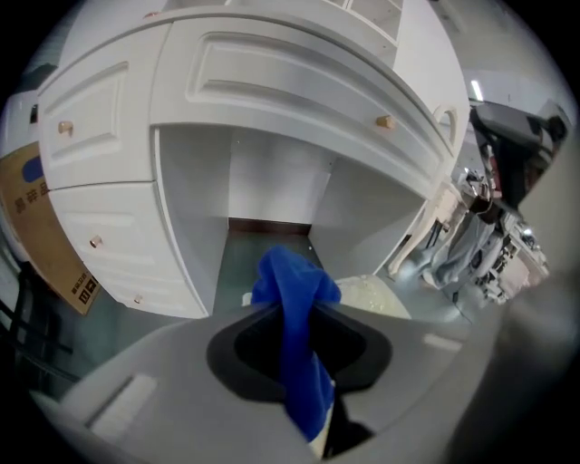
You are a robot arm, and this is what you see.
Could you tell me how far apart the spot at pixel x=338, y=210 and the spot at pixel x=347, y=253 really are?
The distance is about 9.2in.
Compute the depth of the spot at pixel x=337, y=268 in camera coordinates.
That's 27.1in.
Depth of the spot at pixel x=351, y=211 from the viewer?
Around 24.4in.
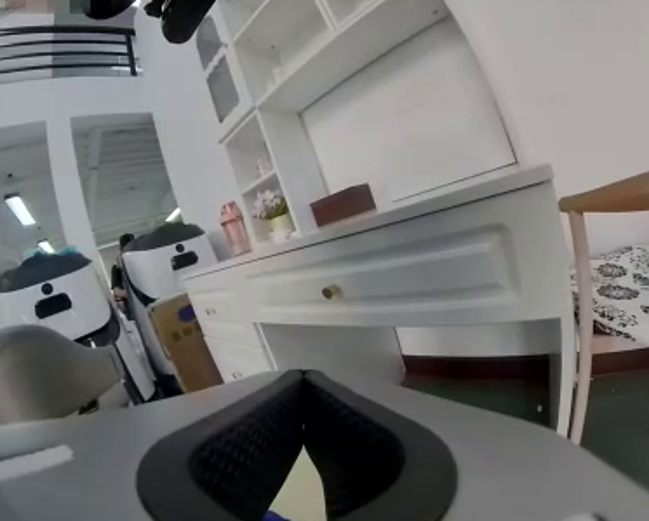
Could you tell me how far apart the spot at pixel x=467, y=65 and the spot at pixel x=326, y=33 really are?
The distance is about 22.8in.
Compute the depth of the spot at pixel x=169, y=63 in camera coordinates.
That's 62.7in.
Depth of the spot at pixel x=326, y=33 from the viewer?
Around 33.1in.
